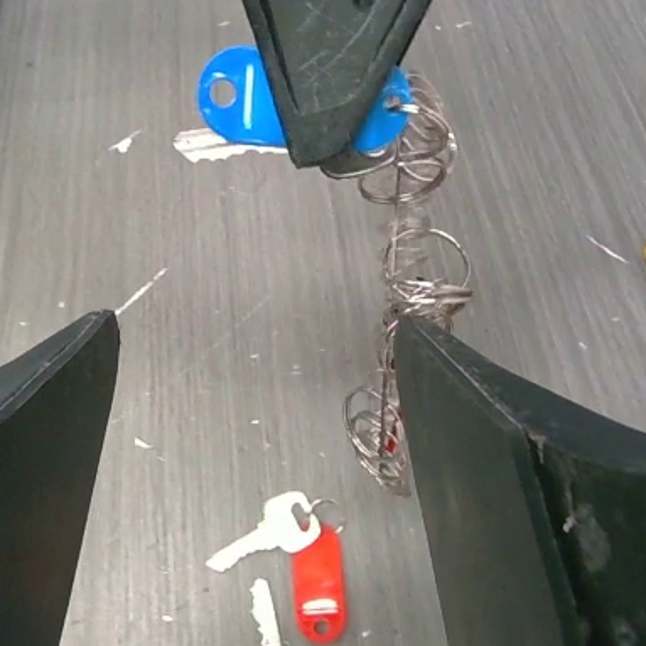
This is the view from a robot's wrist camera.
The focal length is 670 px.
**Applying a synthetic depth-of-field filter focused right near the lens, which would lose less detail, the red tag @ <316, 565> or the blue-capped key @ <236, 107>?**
the blue-capped key

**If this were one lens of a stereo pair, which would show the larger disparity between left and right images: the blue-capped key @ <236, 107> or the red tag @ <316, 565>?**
the blue-capped key

